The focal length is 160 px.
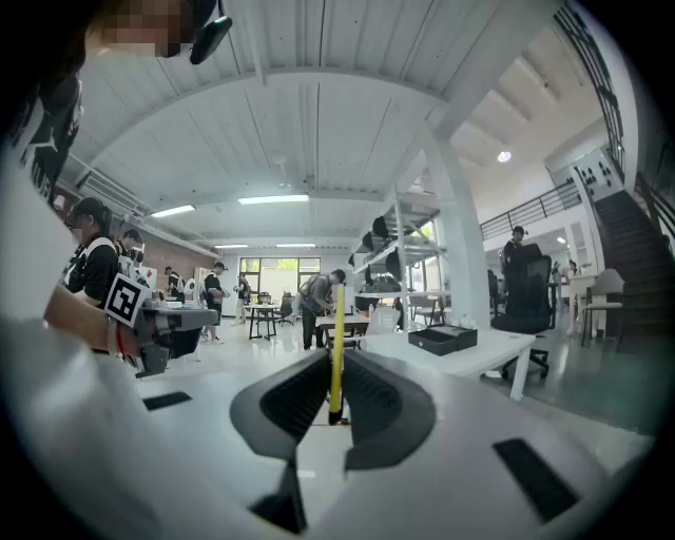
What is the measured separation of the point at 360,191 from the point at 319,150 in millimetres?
1147

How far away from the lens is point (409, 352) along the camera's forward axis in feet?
2.14

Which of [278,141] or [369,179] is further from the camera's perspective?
[369,179]

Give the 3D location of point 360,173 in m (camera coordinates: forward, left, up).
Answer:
(2.294, -0.321, 1.561)

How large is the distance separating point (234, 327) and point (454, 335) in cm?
492.2

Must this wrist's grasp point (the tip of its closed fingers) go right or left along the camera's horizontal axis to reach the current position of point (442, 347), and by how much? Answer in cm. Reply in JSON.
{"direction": "right", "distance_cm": 43.6}

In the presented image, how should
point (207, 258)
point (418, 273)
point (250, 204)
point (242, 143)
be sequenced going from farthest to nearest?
point (418, 273) → point (207, 258) → point (250, 204) → point (242, 143)

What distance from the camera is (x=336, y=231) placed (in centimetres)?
442.0

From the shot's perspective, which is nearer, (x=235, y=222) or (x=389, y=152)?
(x=389, y=152)

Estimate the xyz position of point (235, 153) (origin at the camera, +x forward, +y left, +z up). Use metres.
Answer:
(1.641, 1.423, 1.607)

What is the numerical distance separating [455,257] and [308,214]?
3.14m

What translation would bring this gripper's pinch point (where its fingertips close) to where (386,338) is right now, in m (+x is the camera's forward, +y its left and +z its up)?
(0.821, -0.297, -0.365)

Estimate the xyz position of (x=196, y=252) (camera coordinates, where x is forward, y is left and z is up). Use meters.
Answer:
(4.234, 4.792, 0.621)

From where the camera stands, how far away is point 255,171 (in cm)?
205.8

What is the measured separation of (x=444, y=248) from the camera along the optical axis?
53.63 inches

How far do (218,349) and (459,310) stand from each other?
138.61 inches

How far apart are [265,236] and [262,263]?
2.727 ft

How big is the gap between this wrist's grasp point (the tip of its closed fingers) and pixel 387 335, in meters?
0.98

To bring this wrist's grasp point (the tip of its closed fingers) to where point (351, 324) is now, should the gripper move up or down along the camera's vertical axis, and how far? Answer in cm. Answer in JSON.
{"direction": "down", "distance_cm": 63.6}

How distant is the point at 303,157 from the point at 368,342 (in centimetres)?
236.0

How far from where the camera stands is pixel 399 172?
2.03 m

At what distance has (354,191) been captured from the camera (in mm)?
2730

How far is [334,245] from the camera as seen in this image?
15.327 feet

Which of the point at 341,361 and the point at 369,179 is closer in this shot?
the point at 341,361

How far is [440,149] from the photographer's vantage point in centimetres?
117.9

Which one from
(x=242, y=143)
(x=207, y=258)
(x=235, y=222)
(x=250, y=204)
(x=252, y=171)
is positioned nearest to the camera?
(x=242, y=143)

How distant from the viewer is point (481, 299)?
3.261 feet
